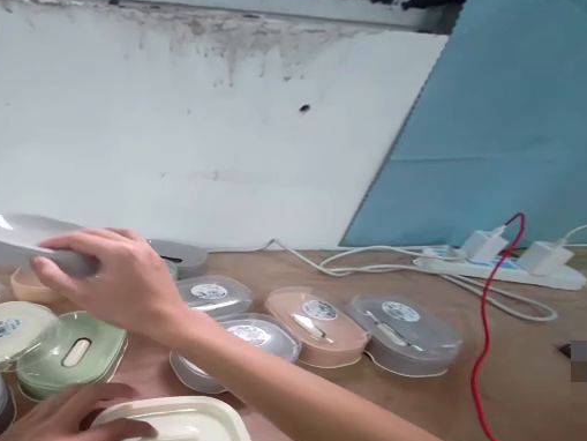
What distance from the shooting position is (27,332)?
306 millimetres

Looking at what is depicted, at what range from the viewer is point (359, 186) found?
70.6cm

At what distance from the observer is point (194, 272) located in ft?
1.84

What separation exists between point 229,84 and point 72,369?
0.50 meters

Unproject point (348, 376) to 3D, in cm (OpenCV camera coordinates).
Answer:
(6.0, 22.1, 40.5)

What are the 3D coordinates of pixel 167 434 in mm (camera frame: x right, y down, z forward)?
(-95, 235, 258)

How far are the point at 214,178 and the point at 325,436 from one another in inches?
18.65

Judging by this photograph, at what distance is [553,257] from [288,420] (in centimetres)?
67.6

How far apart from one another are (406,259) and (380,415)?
578mm

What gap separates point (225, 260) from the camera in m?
0.63

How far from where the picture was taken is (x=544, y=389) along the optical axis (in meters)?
0.50

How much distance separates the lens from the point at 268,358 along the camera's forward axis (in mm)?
246

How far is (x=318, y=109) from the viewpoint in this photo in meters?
0.60

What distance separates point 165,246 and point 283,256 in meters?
0.22

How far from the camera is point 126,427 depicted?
0.713ft

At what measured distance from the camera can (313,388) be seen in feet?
0.76

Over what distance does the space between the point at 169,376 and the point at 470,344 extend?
366 millimetres

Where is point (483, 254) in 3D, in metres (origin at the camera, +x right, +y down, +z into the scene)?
(0.298, 0.086, 0.758)
